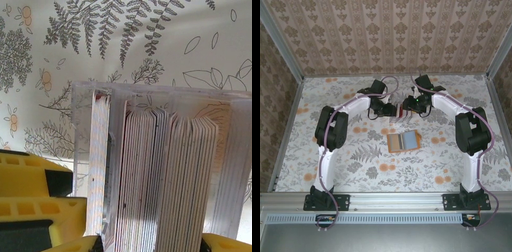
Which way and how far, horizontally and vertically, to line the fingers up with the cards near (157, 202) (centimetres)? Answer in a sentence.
The planar move that aligns the end effector with the cards near (157, 202) is 0.3 cm to the right and 1.2 cm up.
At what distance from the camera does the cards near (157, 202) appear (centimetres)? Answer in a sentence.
Measured from the camera, the cards near (157, 202) is 9.7 cm away.
